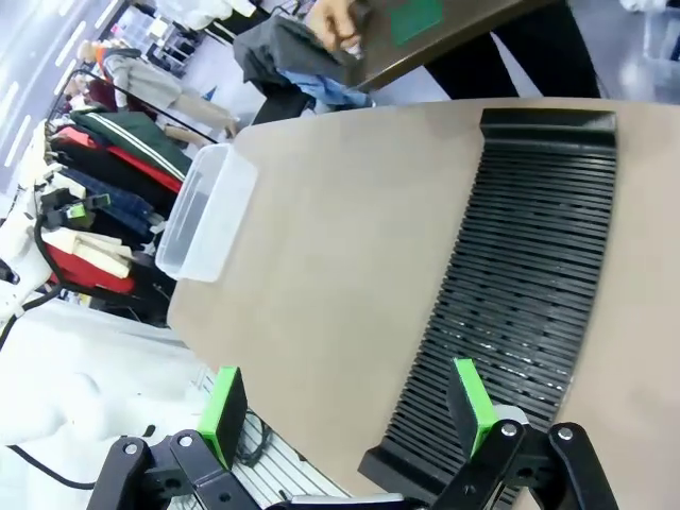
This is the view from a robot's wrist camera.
Prompt: What distance is the rack at (531, 288) from the camera at? [centimeters]
Response: 37.8 cm.

Prompt: Determine whether the point at (507, 384) or the point at (128, 71) is closer to the camera.
Response: The point at (507, 384).

Prompt: Tell me how far into the scene the point at (494, 417) sits, measured from the camera. [centimeters]
Response: 10.0 cm.

